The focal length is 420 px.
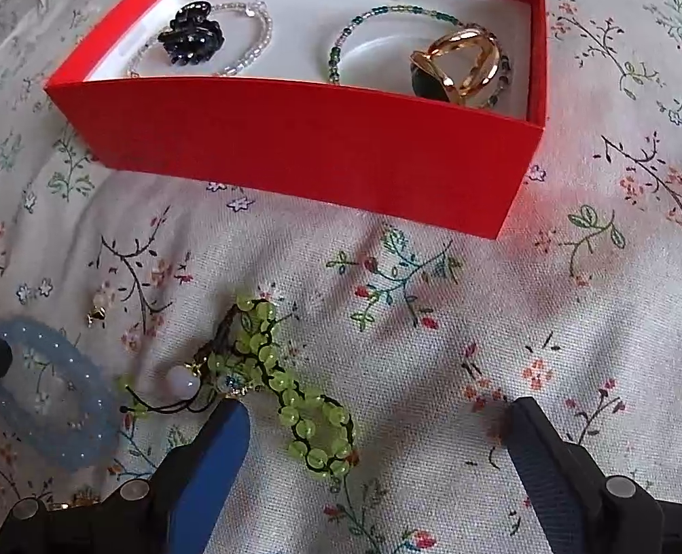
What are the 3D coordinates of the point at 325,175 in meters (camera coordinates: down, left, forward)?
(-0.033, 0.006, 0.135)

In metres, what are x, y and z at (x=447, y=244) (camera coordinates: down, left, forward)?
(-0.011, -0.036, 0.140)

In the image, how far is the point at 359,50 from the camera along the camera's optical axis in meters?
0.138

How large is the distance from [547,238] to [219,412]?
4.69 inches

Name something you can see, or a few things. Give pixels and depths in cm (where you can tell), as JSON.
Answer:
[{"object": "teal bead strand", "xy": [381, 10]}, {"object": "red box", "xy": [325, 142], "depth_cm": 11.9}, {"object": "black hair clip", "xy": [191, 34], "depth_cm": 13.6}, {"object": "gold ring", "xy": [457, 64]}, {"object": "green bead bracelet", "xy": [292, 388]}]

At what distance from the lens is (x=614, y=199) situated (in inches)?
5.27

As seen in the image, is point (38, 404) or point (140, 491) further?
point (38, 404)

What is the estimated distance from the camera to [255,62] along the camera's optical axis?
14.2cm

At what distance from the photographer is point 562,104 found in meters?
0.156

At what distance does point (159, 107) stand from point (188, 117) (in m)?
0.012

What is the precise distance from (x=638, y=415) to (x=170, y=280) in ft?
0.556

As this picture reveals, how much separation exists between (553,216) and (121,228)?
6.76 inches

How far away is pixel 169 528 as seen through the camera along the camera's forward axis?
0.065 meters

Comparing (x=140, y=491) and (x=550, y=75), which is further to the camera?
(x=550, y=75)

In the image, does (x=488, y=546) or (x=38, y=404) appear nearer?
(x=488, y=546)

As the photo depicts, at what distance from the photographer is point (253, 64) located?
14.2 cm

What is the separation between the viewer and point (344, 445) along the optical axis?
0.118 meters

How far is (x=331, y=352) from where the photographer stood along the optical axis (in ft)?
0.425
